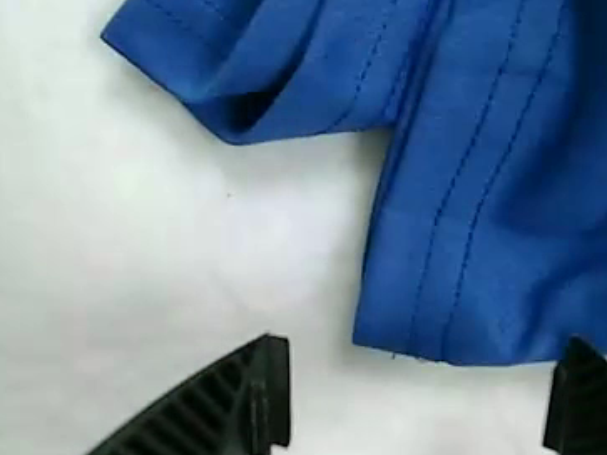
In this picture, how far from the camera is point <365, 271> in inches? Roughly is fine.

Depth: 6 inches.

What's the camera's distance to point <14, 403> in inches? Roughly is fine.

Roughly 7 inches from the viewpoint.

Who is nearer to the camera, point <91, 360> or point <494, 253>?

That would be point <494, 253>.

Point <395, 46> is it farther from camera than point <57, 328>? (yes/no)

No.

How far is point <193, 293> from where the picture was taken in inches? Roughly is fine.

It's about 7 inches away.

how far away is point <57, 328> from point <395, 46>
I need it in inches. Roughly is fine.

Best guess: 4 inches.

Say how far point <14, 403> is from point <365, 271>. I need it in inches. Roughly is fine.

approx 4 inches

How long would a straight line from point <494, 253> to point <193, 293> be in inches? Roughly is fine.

Around 3 inches.

